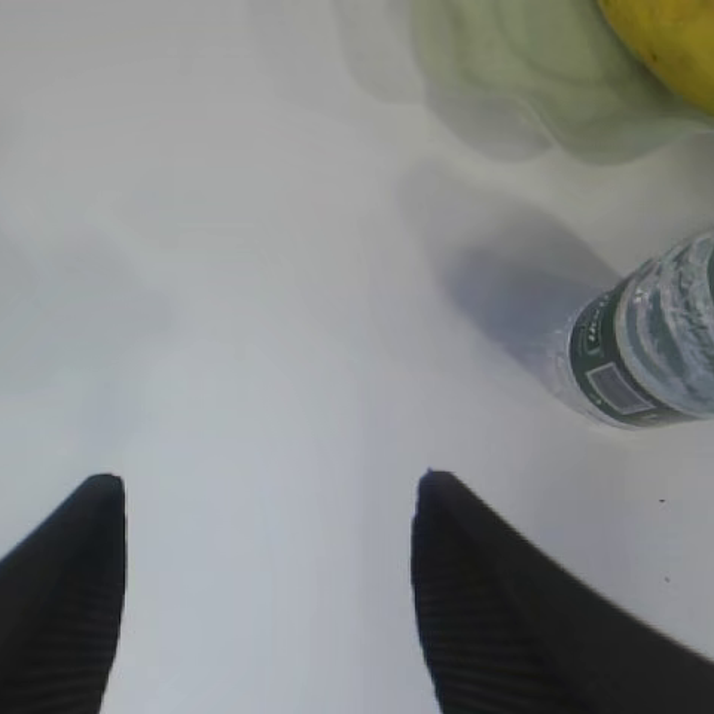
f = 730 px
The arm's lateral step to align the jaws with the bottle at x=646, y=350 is 12.4 cm to the right.
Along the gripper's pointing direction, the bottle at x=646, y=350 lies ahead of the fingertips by 12.1 cm.
